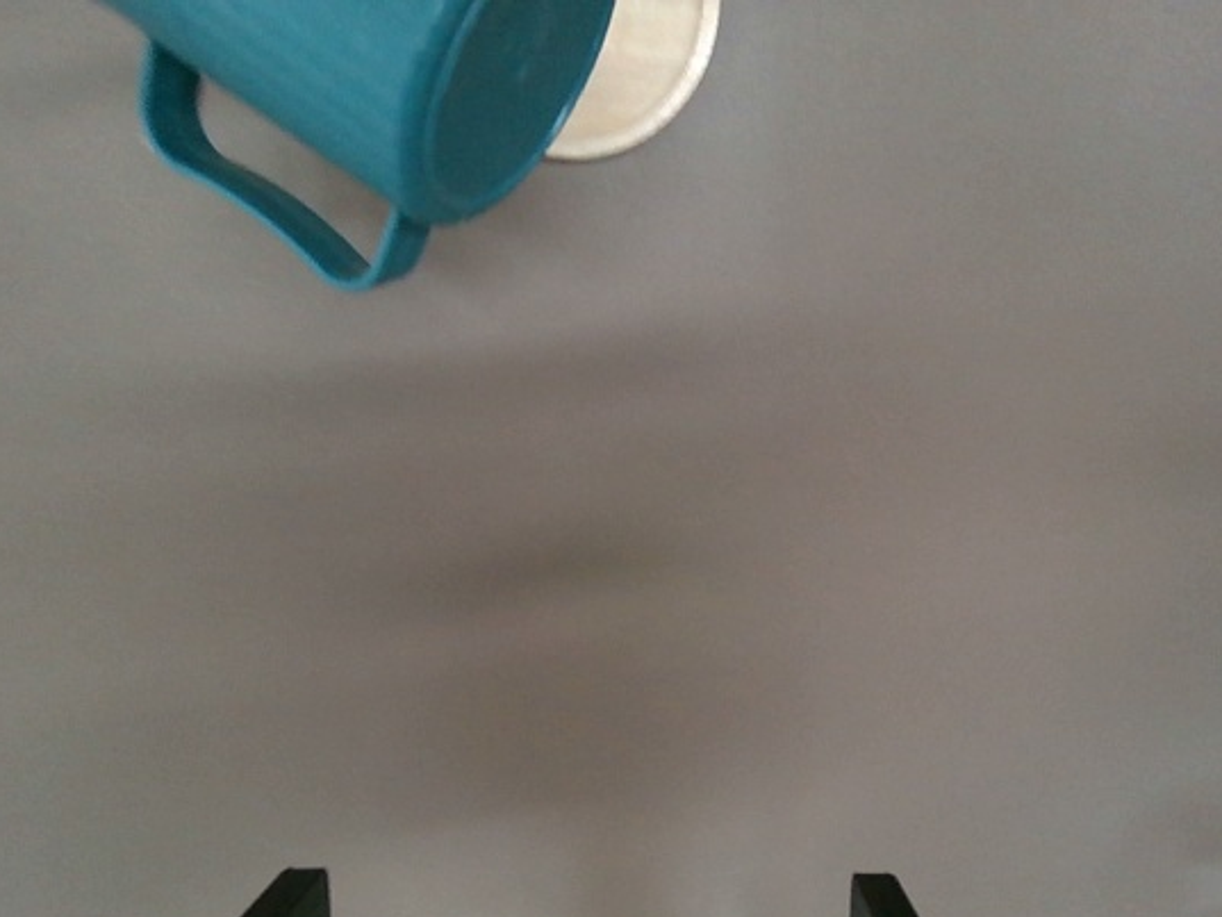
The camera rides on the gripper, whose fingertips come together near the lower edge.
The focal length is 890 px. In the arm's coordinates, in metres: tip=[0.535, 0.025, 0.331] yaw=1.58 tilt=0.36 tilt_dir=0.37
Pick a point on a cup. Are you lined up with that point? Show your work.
Cup: pixel (372, 94)
Where the gripper would land: (544, 418)
Gap right in the image ≈ -0.037 m
Gap up in the image ≈ 0.140 m
Image right, in the arm's axes = (cos(yaw), sin(yaw)) = (cos(1.58), sin(1.58)) = (-0.009, 1.000)
Image up, in the arm's axes = (-sin(yaw), cos(yaw)) = (-1.000, -0.009)
Move = gap right × image right + gap up × image up = -0.037 × (-0.009, 1.000) + 0.140 × (-1.000, -0.009) = (-0.140, -0.038) m
New position = tip + move = (0.535, 0.025) + (-0.140, -0.038) = (0.395, -0.013) m
Distance to move = √((-0.140)² + (-0.038)²) = 0.145 m
Lined up (within 0.02 m)? 0.145 ≥ 0.02, so no
